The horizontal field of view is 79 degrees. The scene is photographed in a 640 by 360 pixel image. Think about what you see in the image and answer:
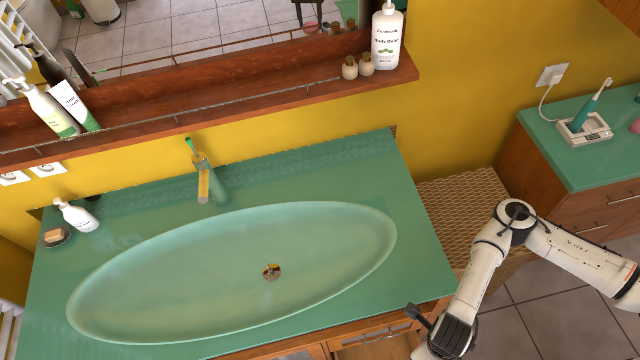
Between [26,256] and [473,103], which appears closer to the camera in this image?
[473,103]

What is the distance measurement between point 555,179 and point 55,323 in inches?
62.59

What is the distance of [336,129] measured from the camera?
1.249 metres

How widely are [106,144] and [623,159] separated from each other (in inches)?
58.96

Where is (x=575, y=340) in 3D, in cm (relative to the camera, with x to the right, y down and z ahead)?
(114.4, 71.9, 173.1)

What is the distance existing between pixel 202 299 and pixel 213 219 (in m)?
0.252

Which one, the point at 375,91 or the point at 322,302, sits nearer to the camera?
the point at 322,302

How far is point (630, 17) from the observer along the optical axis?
2.906 ft

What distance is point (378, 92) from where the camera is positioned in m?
1.154

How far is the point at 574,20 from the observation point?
3.596 ft

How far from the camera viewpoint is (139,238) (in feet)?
4.016

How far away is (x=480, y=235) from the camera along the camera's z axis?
2.682ft

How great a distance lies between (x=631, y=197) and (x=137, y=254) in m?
1.648

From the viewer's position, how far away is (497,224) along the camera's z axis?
824mm

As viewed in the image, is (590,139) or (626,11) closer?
(626,11)

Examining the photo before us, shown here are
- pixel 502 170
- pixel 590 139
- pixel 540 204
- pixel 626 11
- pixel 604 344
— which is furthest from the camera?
pixel 604 344

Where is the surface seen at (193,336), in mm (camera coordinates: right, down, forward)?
(-360, 445, 1099)

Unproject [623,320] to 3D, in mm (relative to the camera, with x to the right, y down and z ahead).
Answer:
(1382, 640, 1760)

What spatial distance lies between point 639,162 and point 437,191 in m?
0.630

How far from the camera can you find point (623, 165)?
1.217m

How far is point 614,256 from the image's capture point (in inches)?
29.70

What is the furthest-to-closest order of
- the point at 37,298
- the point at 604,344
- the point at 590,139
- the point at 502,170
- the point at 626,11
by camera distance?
the point at 604,344 > the point at 502,170 > the point at 590,139 > the point at 37,298 > the point at 626,11

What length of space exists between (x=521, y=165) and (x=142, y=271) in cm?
138.3
